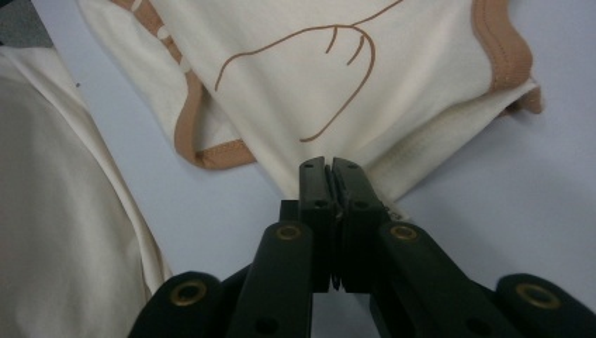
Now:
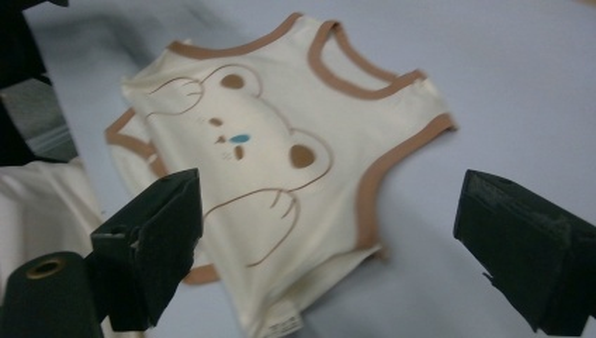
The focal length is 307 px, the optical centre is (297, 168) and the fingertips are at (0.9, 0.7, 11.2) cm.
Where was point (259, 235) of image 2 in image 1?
[315, 93]
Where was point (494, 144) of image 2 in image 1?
out of view
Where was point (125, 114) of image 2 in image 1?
out of view
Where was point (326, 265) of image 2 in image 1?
[439, 122]
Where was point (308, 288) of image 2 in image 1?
[405, 165]
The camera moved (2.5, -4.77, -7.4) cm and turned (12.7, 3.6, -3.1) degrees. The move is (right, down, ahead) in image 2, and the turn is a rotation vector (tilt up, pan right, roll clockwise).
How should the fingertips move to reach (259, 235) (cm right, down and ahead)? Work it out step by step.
In image 1: (315, 93)
Lens distortion: small
With the camera's turn undone = (315, 93) rotated by (-12.7, -3.6, 3.1) degrees = (297, 163)
Disparity in y = 163 - 235 = -72 px
Pixels from centre = 163 - 168 = -5 px
Depth = (focal length * move down - pixels from centre * move ahead) / disparity = (307 * (-4.77) - (-5) * (-7.4)) / (-72) = (-1464.39 - 37) / (-72) = -1501.39 / (-72) = 20.9 cm
Right of the camera = (x - centre x) * depth / focal length = (259 - 297) * 20.9 / 307 = -2.6 cm
Down from the camera = (y - centre y) * depth / focal length = (235 - 168) * 20.9 / 307 = 4.6 cm
Offset = (right, down, depth) - fingertips = (-2.6, 4.6, 20.9) - (0.9, 0.7, 11.2) = (-3.5, 3.9, 9.7) cm
Between the fingers? no
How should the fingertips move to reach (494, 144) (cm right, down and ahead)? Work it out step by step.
In image 1: out of view, so can't triangulate
Estimated depth ≈ 22.9 cm
Right of the camera = (x - centre x) * depth / focal length = (494 - 297) * 22.9 / 307 = 14.7 cm
Down from the camera = (y - centre y) * depth / focal length = (144 - 168) * 22.9 / 307 = -1.8 cm
Offset = (right, down, depth) - fingertips = (14.7, -1.8, 22.9) - (0.9, 0.7, 11.2) = (13.8, -2.5, 11.7) cm
Between the fingers? no
